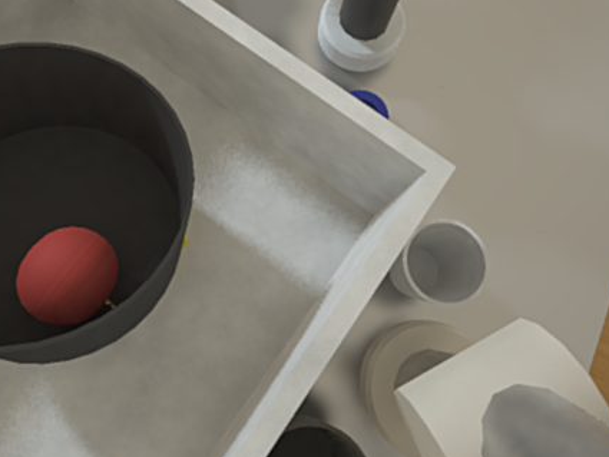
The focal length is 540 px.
The distance from the camera to the cup at [442, 264] is 499 mm.
Point [205, 119] lies at a distance from the cup at [442, 264] of about 257 mm.
In this photo, of point [205, 119] and point [367, 165], the more distant one is point [205, 119].
Between point [76, 59] and point [367, 165], the distance is 223 mm.
The distance from the camera to point [324, 95] comes out to 350 mm.
The depth of point [174, 307] is 487 mm.
